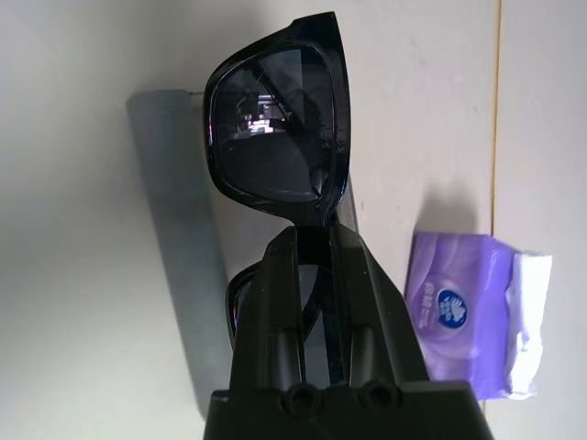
* **distance from camera to point column 260, row 322 (inches):** 3.4
* **point column 256, row 402 distance to camera (inches):** 2.4
* **point column 224, row 411 depth from viewpoint (inches):** 2.4
* **point column 210, row 276 or point column 516, row 415 in front:** point column 210, row 276
* **depth to point column 426, row 164 (inches):** 12.6
* **point column 273, row 250 depth (from camera) (inches):** 4.5
* **3D dist point column 224, row 411 to point column 256, row 402 (inches):** 0.2
